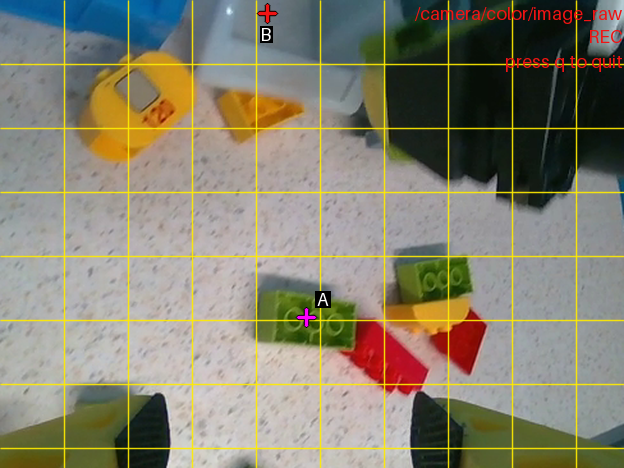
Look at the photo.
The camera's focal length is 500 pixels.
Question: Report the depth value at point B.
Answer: 14.0 inches

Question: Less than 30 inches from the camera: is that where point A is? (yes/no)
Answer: yes

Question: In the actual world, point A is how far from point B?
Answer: 8.5 inches

